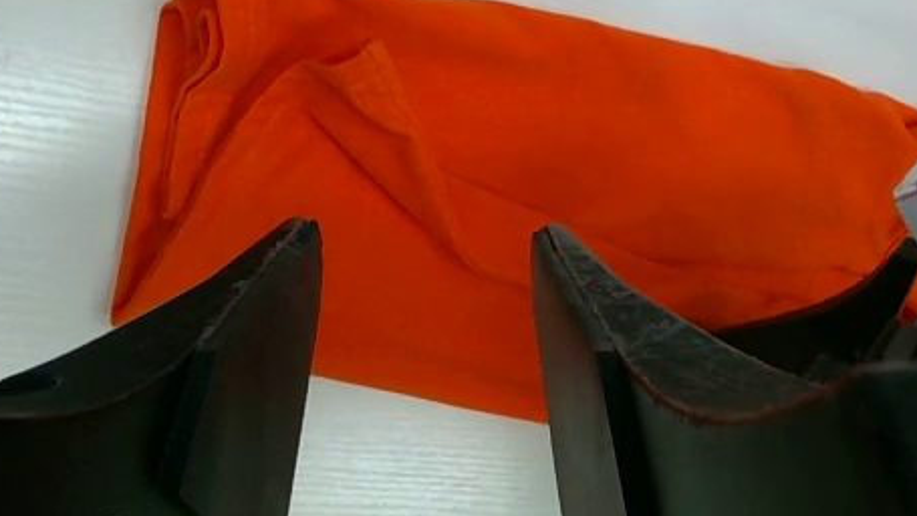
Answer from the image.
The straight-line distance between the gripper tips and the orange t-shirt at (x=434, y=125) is seven inches.
